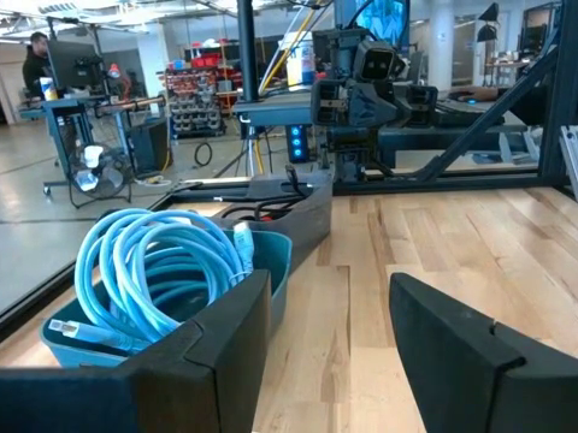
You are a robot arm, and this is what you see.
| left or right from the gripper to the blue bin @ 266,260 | left |
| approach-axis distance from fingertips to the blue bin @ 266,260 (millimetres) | 253 |
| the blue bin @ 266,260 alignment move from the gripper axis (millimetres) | 39 to the left / 114 down |
